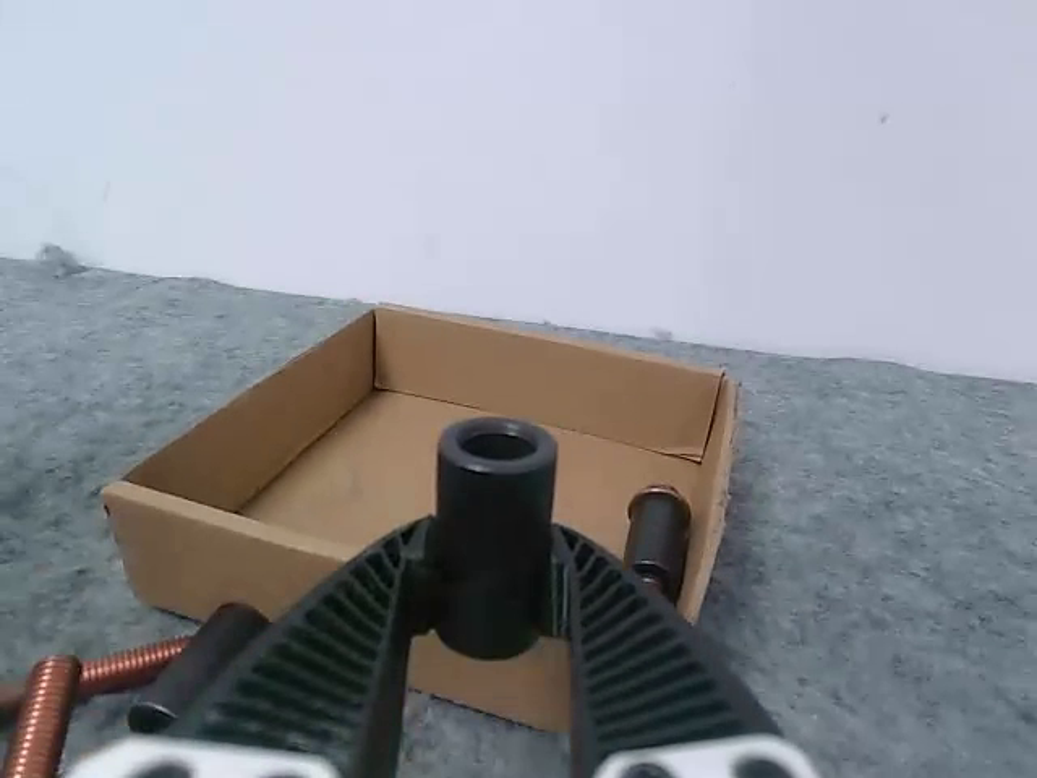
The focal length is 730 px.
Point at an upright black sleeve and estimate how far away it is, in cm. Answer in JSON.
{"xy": [495, 488], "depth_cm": 10.3}
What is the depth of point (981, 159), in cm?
35.6
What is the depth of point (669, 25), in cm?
35.9
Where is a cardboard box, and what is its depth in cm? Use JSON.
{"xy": [245, 428], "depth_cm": 24.2}
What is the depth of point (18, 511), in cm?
24.6
